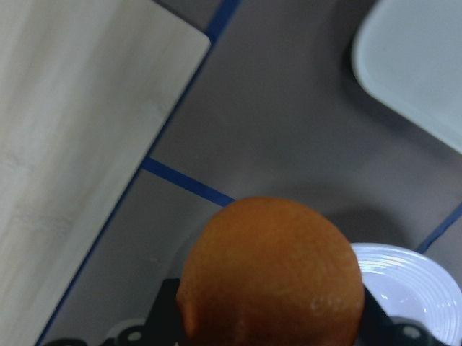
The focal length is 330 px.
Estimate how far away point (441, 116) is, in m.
0.235
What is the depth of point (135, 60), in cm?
20.0
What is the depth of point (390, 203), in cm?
26.2
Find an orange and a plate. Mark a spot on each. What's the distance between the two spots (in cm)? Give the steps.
Orange: pixel (271, 277), depth ~ 12.0 cm
Plate: pixel (409, 285), depth ~ 26.4 cm
Offset across the image ~ 13.6 cm
Depth offset = 26.4 - 12.0 = 14.4 cm
Straight-line distance = sqrt(offset across the image**2 + depth offset**2) = sqrt(13.6**2 + 14.4**2) = 19.8 cm
